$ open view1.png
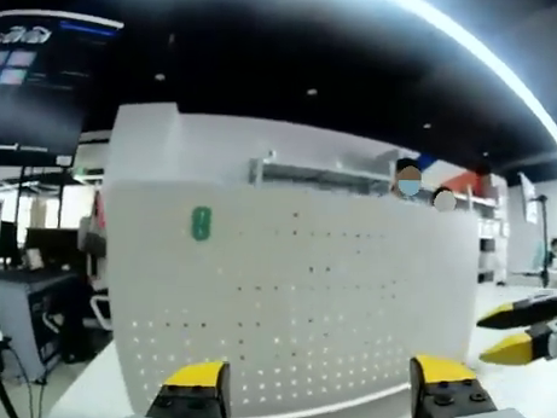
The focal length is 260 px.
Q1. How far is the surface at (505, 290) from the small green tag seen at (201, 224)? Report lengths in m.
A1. 1.82 meters.

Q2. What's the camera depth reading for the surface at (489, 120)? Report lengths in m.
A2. 2.43 meters.

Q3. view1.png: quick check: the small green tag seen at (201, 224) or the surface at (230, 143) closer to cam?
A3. The small green tag seen at (201, 224).

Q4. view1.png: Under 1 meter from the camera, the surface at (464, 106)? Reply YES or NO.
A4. NO.

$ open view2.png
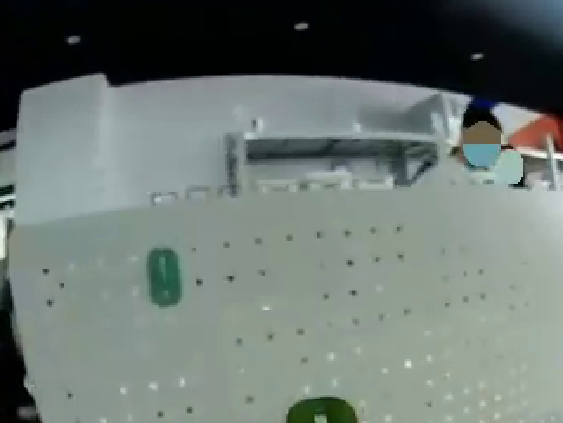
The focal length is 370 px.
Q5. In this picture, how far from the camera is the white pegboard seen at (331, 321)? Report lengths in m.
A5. 0.30 meters.

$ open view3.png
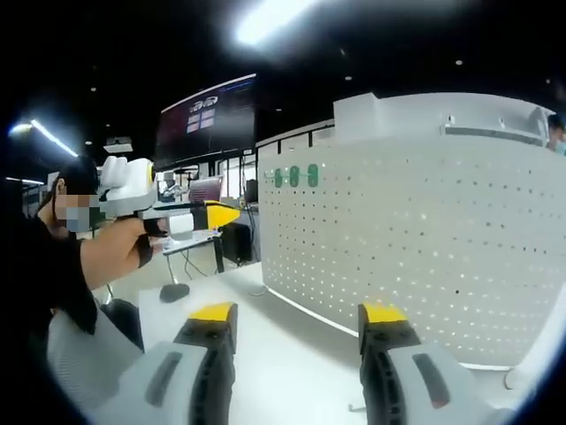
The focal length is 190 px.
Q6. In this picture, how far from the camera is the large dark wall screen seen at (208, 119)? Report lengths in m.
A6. 0.64 meters.

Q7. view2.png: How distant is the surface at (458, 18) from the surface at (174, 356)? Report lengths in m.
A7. 3.02 meters.

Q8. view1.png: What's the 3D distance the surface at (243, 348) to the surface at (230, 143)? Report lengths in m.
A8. 2.78 meters.

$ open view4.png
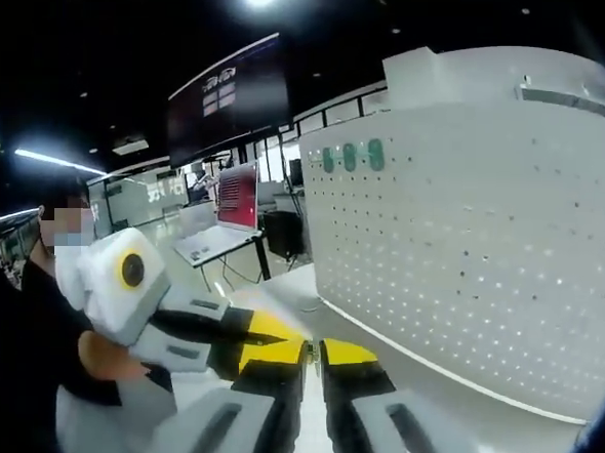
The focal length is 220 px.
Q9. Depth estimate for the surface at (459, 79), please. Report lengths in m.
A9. 1.57 meters.

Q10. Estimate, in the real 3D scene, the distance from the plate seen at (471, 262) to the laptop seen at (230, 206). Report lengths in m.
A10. 0.82 meters.

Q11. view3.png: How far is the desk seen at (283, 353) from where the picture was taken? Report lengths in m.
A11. 0.28 meters.

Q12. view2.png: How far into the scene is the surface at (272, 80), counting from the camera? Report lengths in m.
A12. 2.98 meters.

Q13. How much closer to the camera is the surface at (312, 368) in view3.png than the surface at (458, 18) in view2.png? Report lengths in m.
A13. 2.12 meters.

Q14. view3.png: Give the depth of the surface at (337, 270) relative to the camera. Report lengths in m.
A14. 0.34 meters.

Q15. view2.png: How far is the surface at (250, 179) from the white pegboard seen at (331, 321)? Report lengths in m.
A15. 2.46 meters.

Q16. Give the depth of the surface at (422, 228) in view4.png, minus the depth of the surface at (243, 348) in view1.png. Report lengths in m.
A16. -0.08 meters.

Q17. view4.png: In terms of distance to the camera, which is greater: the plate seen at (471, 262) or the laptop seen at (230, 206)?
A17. The laptop.

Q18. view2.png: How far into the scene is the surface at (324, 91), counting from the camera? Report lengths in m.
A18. 3.06 meters.

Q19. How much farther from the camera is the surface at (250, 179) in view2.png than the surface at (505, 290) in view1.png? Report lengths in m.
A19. 1.60 meters.

